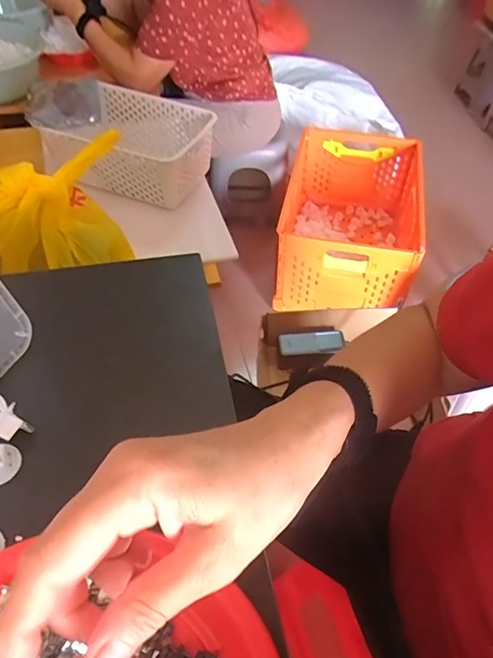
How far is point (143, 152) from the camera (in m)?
0.89
